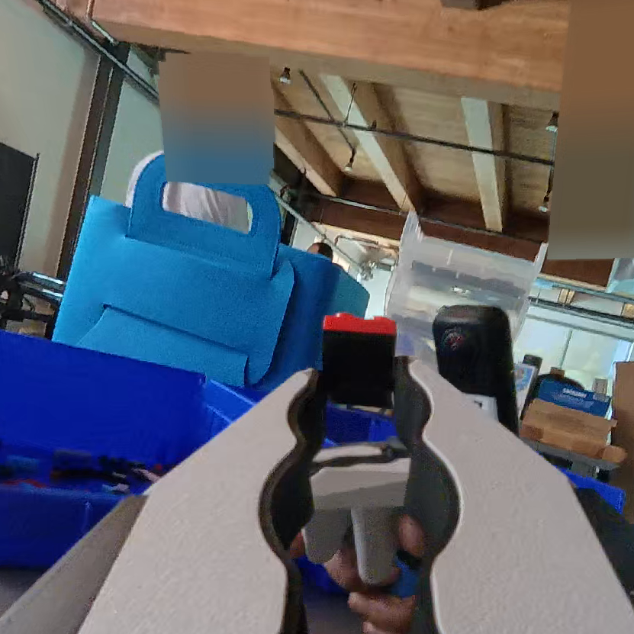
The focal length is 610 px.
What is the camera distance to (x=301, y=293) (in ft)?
2.268

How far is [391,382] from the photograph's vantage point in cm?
13.9

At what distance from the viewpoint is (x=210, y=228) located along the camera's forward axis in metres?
0.716

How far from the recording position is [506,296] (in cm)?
187.2

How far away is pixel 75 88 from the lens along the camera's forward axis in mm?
5388

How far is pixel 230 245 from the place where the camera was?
70.8cm

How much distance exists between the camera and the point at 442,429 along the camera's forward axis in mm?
106

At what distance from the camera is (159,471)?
0.596 meters
